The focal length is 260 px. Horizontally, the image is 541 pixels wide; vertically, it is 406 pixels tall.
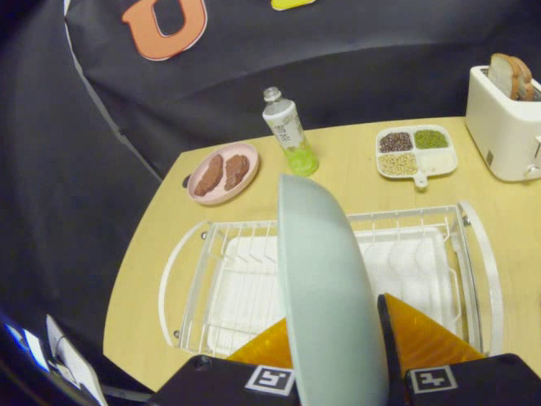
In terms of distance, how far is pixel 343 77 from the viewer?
57.2cm

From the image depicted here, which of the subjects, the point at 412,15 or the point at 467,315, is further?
the point at 412,15

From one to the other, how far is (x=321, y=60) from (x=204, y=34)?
0.34 m

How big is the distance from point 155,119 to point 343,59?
68.8cm

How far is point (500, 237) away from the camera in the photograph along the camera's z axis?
29.9 centimetres

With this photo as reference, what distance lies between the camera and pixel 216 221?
23.59 inches

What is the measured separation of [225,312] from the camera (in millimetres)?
424

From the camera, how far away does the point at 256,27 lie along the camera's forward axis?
0.52 m

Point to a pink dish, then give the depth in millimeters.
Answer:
(223,173), 698 millimeters

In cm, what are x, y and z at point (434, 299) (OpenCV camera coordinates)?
(21.2, 15.9, 28.9)

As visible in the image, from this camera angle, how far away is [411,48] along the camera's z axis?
443 mm

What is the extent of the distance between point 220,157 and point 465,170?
618 millimetres

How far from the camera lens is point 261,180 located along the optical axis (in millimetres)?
635

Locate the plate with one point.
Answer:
[327,304]

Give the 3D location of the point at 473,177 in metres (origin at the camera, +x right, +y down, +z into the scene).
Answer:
(0.382, -0.056, 0.395)

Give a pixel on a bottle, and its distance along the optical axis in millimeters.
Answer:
(288, 132), 477 millimeters

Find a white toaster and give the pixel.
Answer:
(515, 124)

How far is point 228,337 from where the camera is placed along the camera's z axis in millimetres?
386

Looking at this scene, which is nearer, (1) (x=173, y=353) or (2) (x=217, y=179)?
(1) (x=173, y=353)

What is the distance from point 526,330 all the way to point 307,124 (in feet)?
2.48

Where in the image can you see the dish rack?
(475,263)

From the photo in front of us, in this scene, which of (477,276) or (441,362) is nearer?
(441,362)
